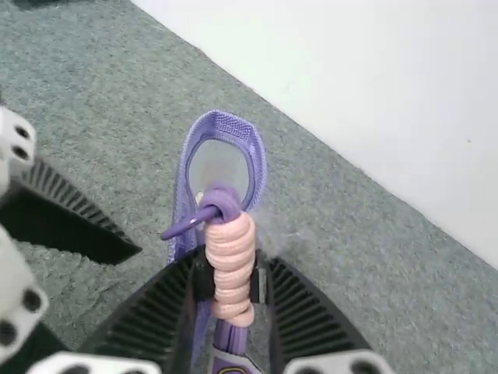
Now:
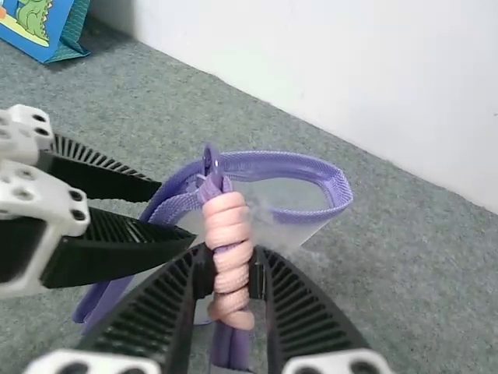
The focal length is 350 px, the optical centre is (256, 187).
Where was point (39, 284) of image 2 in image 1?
out of view
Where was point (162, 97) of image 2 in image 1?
[140, 60]
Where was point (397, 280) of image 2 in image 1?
[351, 287]
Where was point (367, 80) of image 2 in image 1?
[355, 85]
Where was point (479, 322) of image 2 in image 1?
[421, 337]
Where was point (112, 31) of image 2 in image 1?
out of view
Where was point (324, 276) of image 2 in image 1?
hidden
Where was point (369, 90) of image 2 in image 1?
[355, 95]
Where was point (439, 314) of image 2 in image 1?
[386, 325]
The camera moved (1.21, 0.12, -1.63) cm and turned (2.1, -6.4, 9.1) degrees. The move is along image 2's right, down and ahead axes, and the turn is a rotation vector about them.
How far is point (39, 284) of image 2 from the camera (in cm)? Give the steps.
Match in image 1: out of view, so can't triangulate
Depth ≈ 12.5 cm
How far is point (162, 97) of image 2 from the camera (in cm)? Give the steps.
Match in image 1: (140, 60)
Lens distortion: small
Without the rotation = (140, 60) rotated by (-2.1, 6.4, -9.1) degrees = (166, 94)
Shift in x = 166 - 162 = 4 px, too small to triangulate
Depth ≈ 55.8 cm
